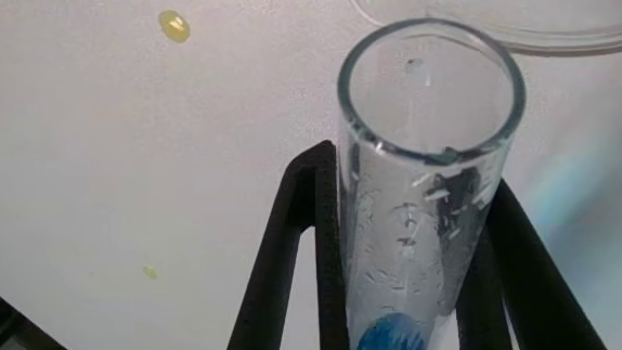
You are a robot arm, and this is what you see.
nearest to cam (the spot at column 549, row 178|the spot at column 30, row 15)	The spot at column 549, row 178
the spot at column 55, row 140 range from camera	29 centimetres
which farther the spot at column 220, row 7 vs the spot at column 180, row 107	The spot at column 180, row 107
